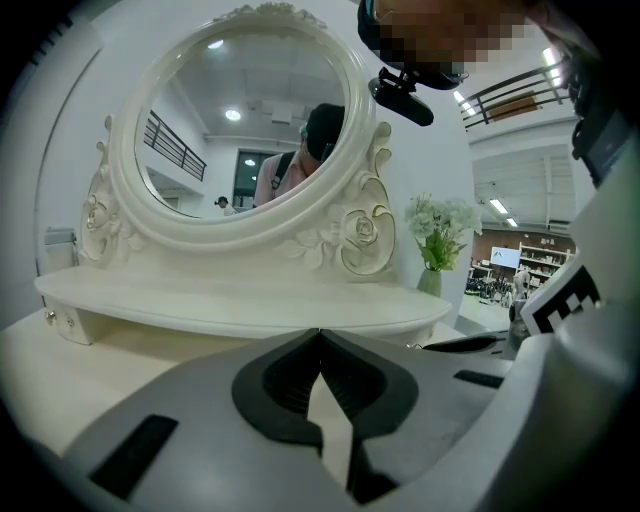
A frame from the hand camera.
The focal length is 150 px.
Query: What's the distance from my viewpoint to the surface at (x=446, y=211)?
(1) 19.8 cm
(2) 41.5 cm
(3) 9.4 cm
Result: 1
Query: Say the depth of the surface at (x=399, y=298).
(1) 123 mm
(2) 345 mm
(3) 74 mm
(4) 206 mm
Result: 4
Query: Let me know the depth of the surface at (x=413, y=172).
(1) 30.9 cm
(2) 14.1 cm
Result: 1
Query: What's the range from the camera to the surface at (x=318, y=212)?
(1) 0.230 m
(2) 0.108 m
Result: 1
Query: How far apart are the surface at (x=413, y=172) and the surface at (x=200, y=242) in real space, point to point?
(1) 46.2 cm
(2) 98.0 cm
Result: 1
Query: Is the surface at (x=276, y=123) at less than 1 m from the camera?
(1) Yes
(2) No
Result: 2
